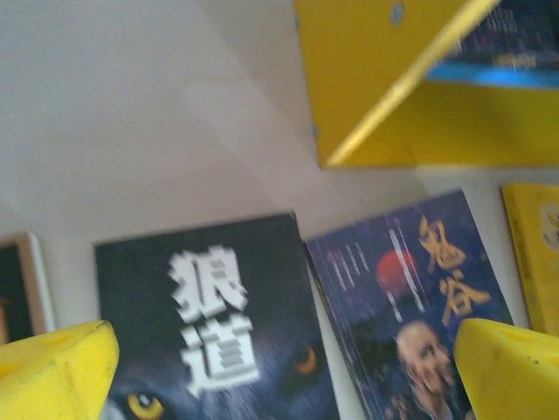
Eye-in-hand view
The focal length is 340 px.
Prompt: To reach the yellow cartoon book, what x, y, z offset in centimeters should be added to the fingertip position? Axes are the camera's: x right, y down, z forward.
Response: (25.3, -4.1, 25.2)

